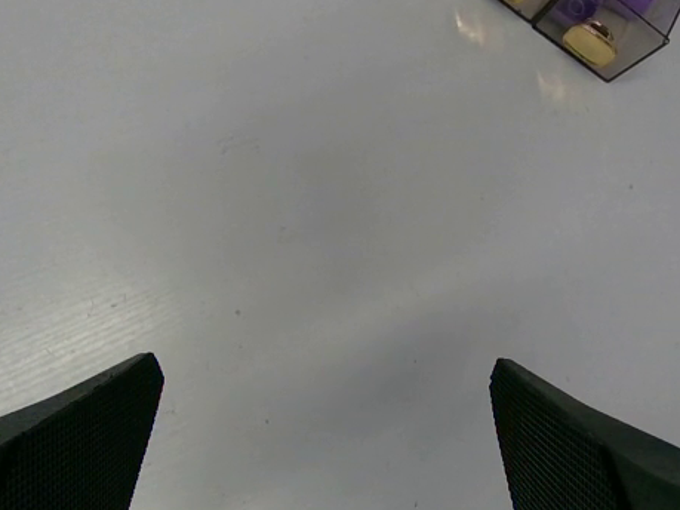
Looking at this photo, what's the depth of the spot at pixel column 131, row 472? Use centimeters. Digits only.

12.9

please estimate depth for the spot at pixel column 80, row 147
Use centimeters. Digits only.

38.0

The spot at pixel column 471, row 232 and the spot at pixel column 575, row 481: which of them is farther from the lens?

spot at pixel column 471, row 232

Using depth, how far is the spot at pixel column 575, row 481 from the spot at pixel column 630, row 457? Use centimeters. Digits only.

1.3

How far does the spot at pixel column 97, row 423 lie from the point of view of this shot? Use centimeters. Digits only.

11.2

